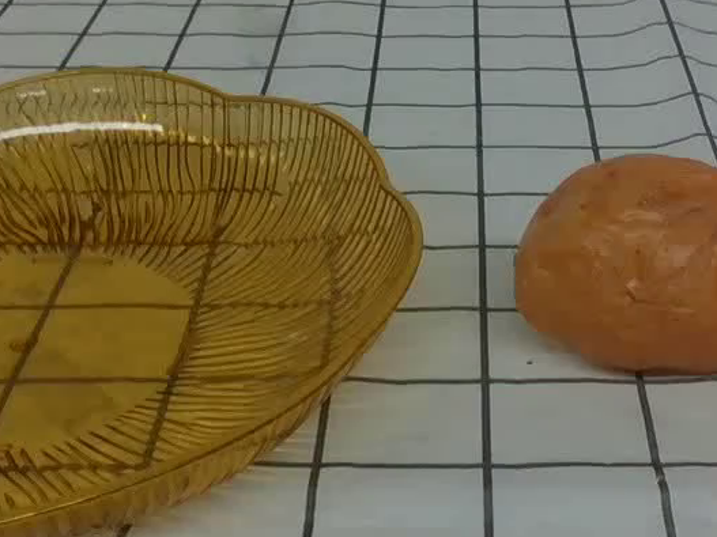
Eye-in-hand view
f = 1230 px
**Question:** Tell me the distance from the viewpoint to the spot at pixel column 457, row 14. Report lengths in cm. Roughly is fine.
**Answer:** 64 cm

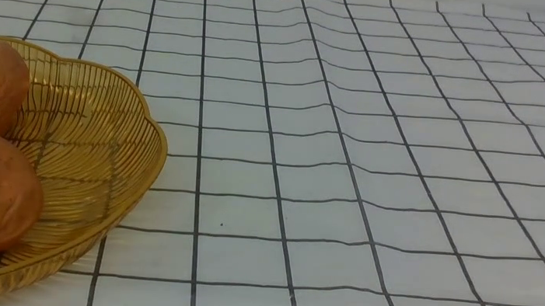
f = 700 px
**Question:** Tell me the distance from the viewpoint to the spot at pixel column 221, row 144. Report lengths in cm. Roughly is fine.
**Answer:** 46 cm

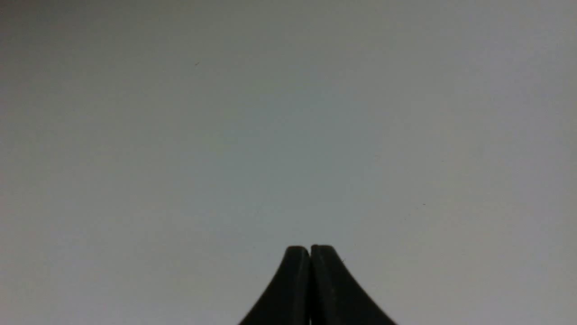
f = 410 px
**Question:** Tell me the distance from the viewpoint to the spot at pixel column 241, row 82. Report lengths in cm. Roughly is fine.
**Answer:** 36 cm

